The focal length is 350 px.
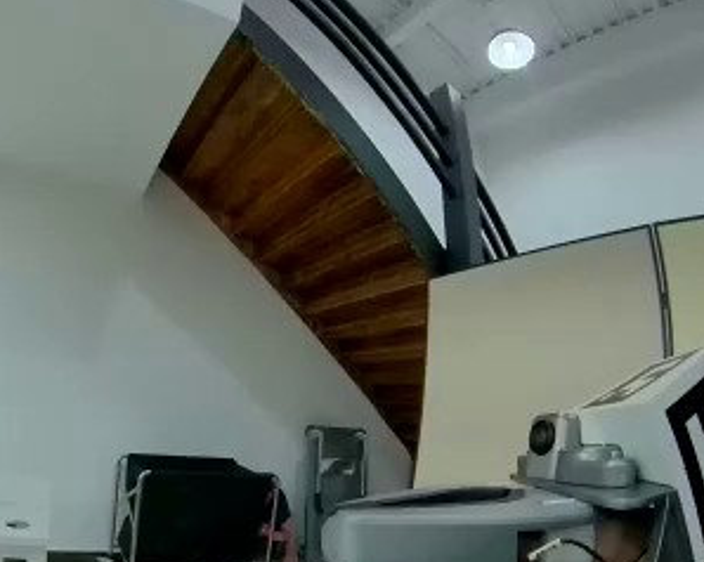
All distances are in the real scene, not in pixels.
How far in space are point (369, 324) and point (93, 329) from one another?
186.1cm

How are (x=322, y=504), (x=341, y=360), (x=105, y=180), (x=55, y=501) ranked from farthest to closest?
(x=341, y=360) > (x=322, y=504) > (x=105, y=180) > (x=55, y=501)

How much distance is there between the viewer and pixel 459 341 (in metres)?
1.516

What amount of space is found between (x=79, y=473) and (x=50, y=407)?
17.33 inches

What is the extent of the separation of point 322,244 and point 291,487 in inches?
71.34

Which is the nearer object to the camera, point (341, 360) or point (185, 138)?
point (185, 138)

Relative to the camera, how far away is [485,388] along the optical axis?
4.500ft

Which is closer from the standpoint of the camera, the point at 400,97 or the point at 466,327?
the point at 466,327

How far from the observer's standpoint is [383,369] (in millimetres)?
3052

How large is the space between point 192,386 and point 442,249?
1.730m

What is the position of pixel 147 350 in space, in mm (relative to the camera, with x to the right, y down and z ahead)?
(-1244, 383, 1931)

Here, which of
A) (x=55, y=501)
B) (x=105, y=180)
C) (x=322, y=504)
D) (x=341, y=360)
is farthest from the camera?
(x=341, y=360)

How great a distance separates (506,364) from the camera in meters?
1.352

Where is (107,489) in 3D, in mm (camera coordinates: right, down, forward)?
(-1389, 1183, 1482)

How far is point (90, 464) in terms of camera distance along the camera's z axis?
1.465 m

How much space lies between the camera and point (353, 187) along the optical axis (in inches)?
80.19

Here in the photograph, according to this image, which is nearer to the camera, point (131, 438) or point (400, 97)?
point (131, 438)

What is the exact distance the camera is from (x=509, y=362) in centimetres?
135.2

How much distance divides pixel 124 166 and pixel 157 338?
1.096 metres

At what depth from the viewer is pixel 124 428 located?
167.6cm

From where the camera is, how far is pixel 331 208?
7.006 feet

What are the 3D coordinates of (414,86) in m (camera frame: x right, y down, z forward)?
(0.405, -1.138, 2.187)

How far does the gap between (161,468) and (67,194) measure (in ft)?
6.130
